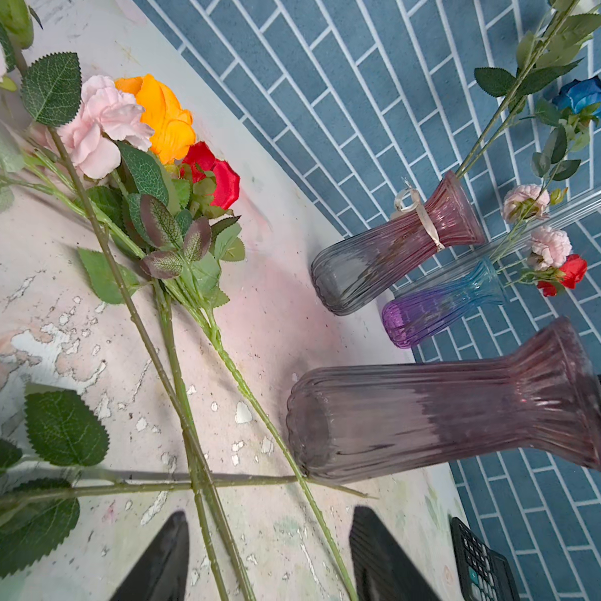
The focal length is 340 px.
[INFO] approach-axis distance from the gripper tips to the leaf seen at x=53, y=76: 0.170 m
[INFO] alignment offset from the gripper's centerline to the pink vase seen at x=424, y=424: 0.126 m to the right, 0.096 m down
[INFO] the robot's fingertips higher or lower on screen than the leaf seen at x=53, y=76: lower
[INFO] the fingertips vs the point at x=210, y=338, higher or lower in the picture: lower
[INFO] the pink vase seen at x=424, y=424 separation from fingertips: 0.215 m
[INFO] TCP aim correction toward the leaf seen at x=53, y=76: 0.119 m to the left, 0.122 m up
